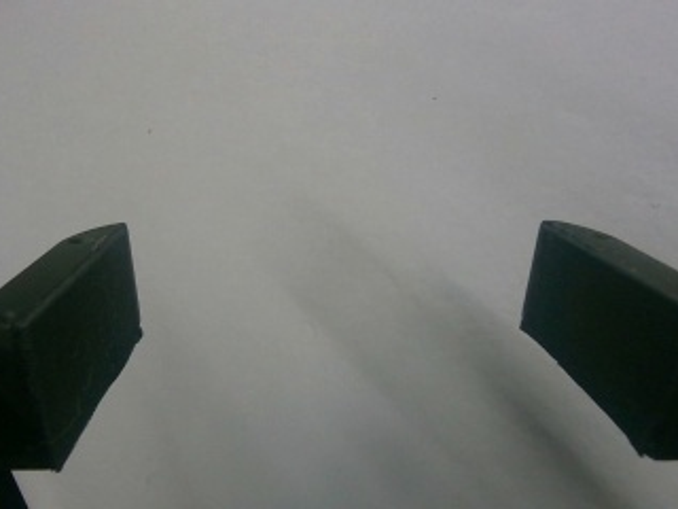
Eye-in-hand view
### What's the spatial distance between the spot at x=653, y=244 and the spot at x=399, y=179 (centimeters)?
7.2 cm

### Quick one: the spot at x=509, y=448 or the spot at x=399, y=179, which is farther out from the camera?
the spot at x=399, y=179

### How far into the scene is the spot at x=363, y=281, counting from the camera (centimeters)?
14.2 cm

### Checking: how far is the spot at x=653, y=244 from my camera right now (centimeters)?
13.0 cm

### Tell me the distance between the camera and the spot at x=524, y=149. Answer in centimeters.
14.8 cm

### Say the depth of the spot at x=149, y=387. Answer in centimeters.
14.3 cm

